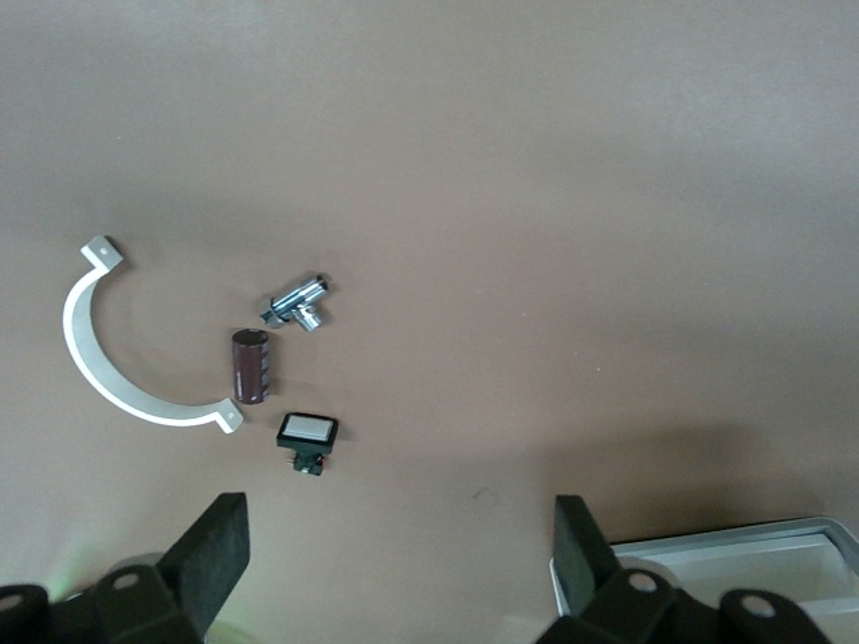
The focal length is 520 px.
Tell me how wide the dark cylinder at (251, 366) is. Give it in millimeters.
30 mm

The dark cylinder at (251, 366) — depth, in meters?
0.44 m

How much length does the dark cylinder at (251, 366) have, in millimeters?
67 mm

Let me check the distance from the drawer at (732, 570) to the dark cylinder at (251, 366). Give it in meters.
0.50 m

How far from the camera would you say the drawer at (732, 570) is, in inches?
20 in

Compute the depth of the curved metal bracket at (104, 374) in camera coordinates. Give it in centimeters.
47 cm

